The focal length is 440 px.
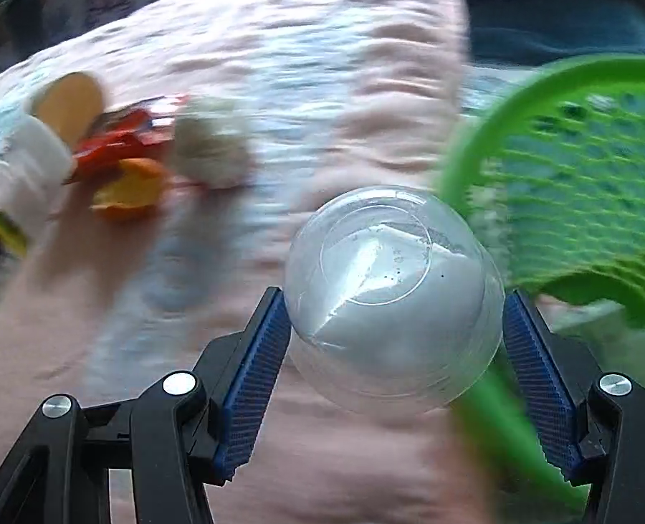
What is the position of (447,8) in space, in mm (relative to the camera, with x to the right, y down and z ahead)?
(109, -228, 341)

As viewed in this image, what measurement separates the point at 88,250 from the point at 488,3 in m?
1.026

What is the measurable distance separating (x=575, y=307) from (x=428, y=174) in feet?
0.759

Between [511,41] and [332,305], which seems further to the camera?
[511,41]

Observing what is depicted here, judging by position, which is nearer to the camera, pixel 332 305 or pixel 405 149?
pixel 332 305

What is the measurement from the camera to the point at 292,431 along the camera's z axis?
169mm

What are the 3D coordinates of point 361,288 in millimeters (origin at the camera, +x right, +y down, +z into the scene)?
(10, 7, 116)

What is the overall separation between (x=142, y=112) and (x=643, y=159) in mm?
372

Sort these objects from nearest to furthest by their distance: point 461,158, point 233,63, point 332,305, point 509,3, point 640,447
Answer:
1. point 640,447
2. point 332,305
3. point 461,158
4. point 233,63
5. point 509,3

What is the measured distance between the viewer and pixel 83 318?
0.235m

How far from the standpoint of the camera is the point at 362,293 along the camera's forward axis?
0.115m

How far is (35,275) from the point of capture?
0.269 m

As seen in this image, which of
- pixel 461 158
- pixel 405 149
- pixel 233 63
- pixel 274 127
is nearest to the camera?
pixel 461 158

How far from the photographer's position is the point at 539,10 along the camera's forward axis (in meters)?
0.811

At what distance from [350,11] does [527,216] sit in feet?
0.795

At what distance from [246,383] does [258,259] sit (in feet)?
0.441

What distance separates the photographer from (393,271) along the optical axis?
0.378ft

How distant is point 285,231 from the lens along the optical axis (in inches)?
8.95

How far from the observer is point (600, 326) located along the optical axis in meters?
0.297

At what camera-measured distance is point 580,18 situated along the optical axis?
75.3 cm

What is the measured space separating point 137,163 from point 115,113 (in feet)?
0.331

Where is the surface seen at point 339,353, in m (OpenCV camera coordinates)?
(0.004, 0.024, 0.115)

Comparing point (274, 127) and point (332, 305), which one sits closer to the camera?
point (332, 305)
